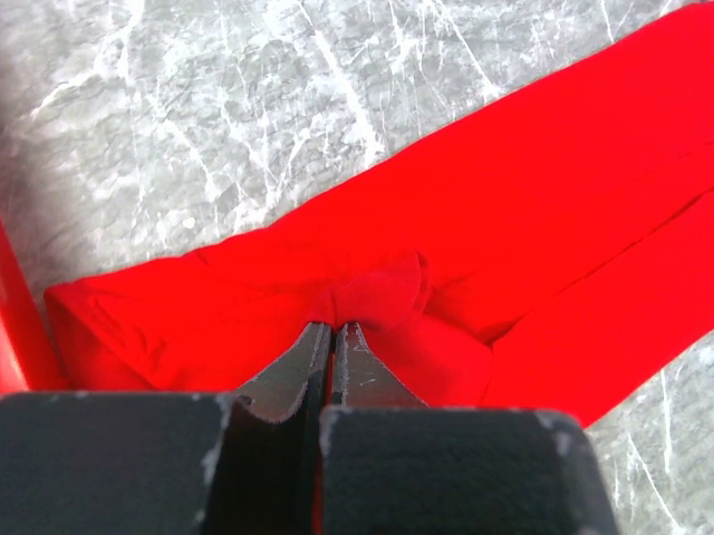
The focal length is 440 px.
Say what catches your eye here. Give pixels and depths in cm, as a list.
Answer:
- red t-shirt [536,223]: 34.2 cm

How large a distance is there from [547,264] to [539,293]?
0.079ft

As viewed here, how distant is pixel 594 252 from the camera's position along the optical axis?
35.4cm

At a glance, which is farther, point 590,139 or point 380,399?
point 590,139

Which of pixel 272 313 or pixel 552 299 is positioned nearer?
pixel 272 313

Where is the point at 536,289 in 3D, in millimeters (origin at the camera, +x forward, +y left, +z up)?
(341, -141, -15)

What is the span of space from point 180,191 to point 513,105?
262 millimetres

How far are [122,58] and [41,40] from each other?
0.165ft

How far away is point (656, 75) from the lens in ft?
1.23

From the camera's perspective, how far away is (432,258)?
32.1cm

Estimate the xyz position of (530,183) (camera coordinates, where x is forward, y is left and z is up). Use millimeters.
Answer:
(342, -138, 68)

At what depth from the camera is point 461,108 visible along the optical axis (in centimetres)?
34.7

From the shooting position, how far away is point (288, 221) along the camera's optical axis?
299 millimetres

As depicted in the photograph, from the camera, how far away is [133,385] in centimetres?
26.5

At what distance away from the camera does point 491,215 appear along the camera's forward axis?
1.095ft

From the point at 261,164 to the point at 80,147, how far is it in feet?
0.39

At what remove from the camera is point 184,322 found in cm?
28.0

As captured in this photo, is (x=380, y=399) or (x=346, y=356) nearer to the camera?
(x=380, y=399)
